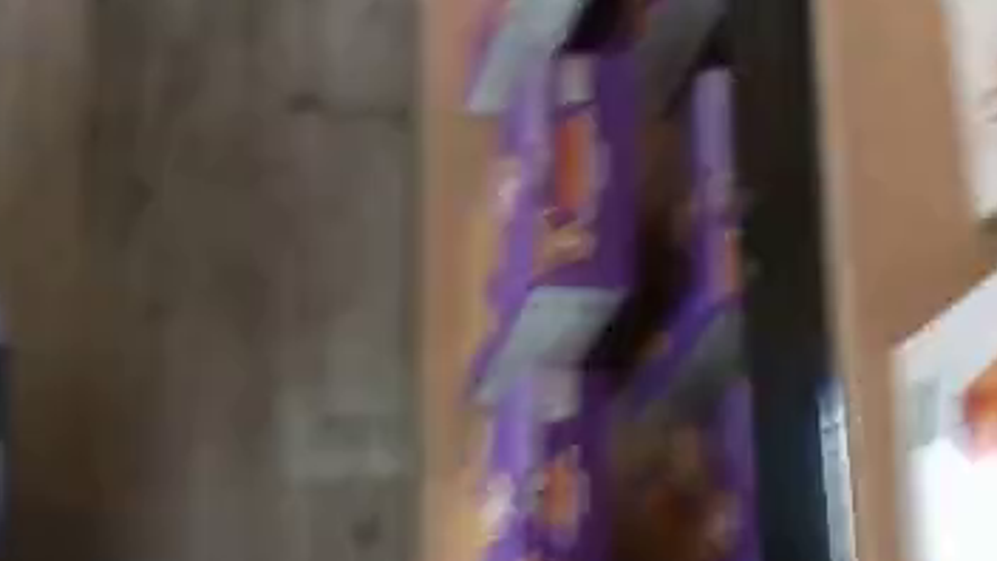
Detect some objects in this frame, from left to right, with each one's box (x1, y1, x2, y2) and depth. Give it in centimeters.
- purple snack box: [473, 54, 640, 400], 90.8 cm
- purple snack box: [629, 68, 742, 402], 94.2 cm

